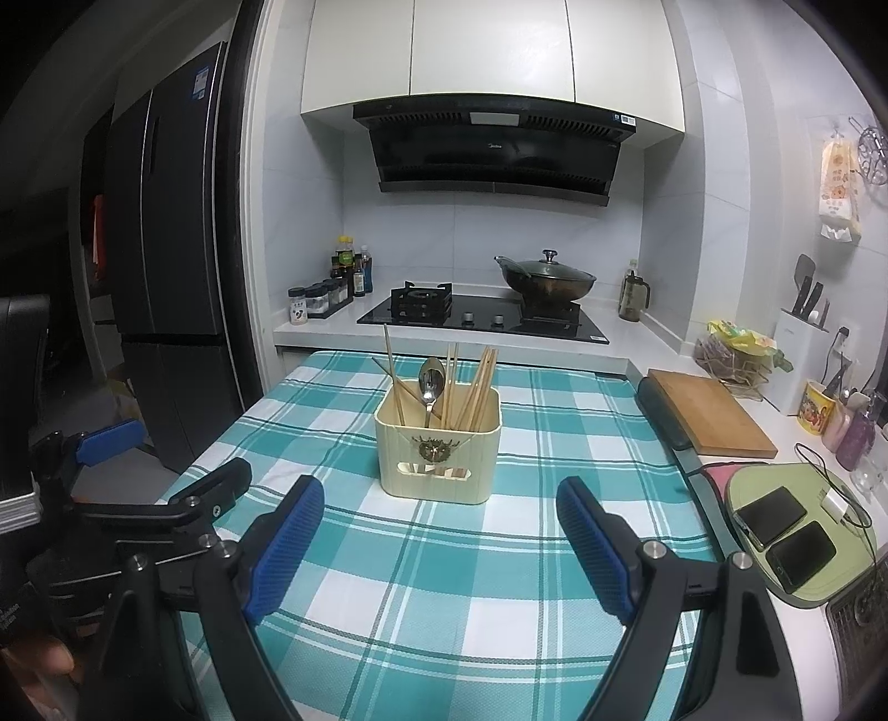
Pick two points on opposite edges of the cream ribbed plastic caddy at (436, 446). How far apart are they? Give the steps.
True span ≈ 15.3 cm
Endpoints: (377, 446), (498, 446)
Span in pixels = 498 − 377 = 121 px
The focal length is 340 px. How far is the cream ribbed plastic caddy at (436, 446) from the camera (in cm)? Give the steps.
Distance = focal length × true span / span in pixels = 340 × 15.3 / 121 = 43.0 cm
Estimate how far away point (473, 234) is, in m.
1.263
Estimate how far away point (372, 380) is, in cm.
78.4
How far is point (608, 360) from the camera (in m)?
0.809
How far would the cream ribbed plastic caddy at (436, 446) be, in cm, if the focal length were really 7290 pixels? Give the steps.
Distance = focal length × true span / span in pixels = 7290 × 15.3 / 121 = 921.8 cm
